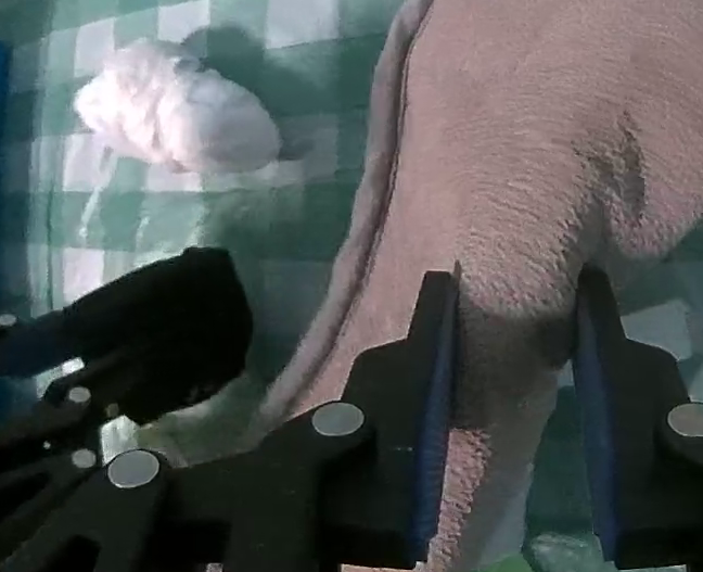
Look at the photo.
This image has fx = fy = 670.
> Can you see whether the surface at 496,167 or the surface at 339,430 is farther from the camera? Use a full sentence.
In this photo, of the surface at 496,167 and the surface at 339,430, the more distant one is the surface at 496,167.
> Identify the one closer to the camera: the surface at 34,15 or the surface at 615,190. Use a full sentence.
In this photo, of the surface at 34,15 and the surface at 615,190, the one closer to the camera is the surface at 615,190.
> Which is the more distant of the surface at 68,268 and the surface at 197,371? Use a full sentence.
Of the surface at 68,268 and the surface at 197,371, the one with the larger depth is the surface at 68,268.
